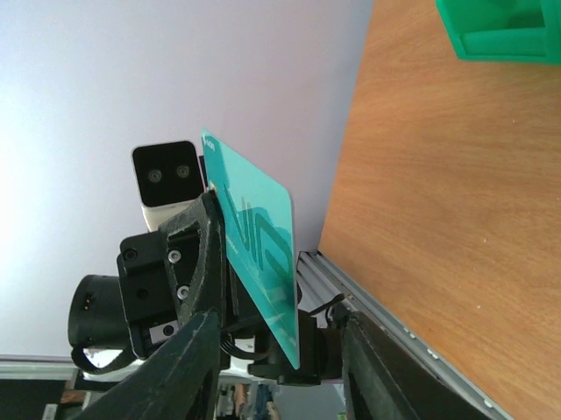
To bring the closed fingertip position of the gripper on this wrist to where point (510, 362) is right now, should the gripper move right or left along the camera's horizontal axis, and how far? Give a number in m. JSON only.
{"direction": "right", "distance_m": 0.187}

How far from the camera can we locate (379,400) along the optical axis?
0.228 feet

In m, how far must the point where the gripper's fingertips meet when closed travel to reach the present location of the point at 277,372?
0.34

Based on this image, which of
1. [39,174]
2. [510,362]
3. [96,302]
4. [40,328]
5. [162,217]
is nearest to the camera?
[162,217]

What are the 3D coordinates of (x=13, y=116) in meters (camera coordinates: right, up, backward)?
(-0.452, 0.155, -0.582)

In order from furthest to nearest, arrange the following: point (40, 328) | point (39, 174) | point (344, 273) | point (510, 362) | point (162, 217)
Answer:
1. point (40, 328)
2. point (39, 174)
3. point (344, 273)
4. point (510, 362)
5. point (162, 217)

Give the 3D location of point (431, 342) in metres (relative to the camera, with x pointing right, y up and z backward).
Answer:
(0.162, -0.142, -0.360)

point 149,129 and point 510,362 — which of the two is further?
point 149,129

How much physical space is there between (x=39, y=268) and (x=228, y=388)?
79.5cm

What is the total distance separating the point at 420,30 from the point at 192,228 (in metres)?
0.46

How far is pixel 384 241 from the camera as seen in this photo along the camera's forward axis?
0.47 meters

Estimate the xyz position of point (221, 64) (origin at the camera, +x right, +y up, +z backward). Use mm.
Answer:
(-106, 268, -641)

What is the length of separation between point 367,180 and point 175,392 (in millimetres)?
507

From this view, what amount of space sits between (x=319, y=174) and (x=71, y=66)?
49.4 centimetres

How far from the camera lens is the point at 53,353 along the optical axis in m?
0.72

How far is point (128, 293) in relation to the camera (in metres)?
0.19

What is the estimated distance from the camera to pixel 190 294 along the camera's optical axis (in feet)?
0.54

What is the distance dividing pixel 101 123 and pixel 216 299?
572 millimetres

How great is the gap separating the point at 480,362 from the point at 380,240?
0.20 metres

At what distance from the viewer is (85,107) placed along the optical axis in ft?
1.98

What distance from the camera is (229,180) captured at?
12.0cm

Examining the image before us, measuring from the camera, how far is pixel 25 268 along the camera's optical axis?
0.66 meters

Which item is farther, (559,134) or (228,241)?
(559,134)

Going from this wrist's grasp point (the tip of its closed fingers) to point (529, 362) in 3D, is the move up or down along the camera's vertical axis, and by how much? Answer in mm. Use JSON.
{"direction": "down", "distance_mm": 85}

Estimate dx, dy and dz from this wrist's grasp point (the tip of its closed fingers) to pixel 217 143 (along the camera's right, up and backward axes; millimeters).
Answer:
(-22, 56, -26)

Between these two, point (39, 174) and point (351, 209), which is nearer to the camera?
point (351, 209)

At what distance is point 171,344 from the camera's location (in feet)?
0.24
